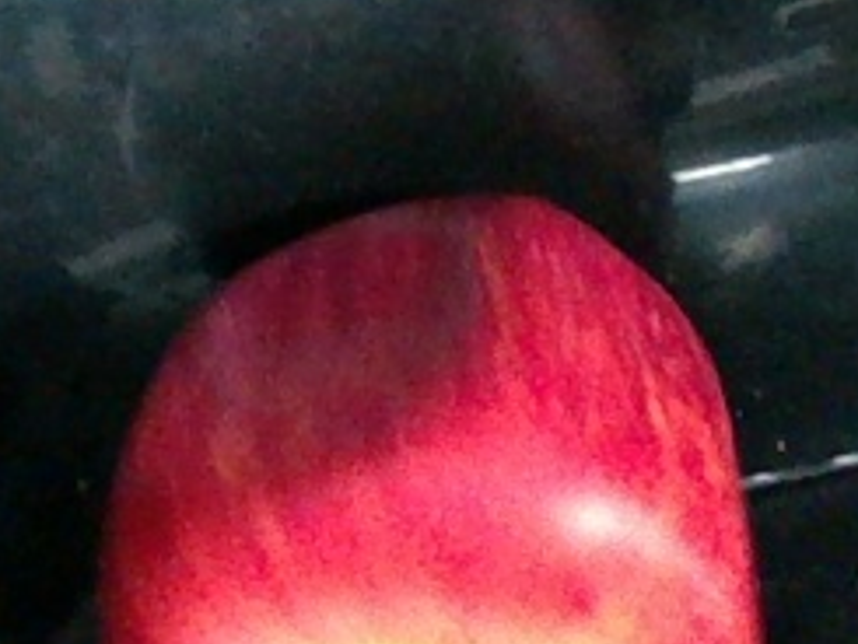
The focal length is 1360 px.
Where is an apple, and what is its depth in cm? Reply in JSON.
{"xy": [436, 572], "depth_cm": 11.7}
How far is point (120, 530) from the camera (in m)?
0.130
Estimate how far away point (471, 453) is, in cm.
12.0
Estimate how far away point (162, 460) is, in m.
0.129
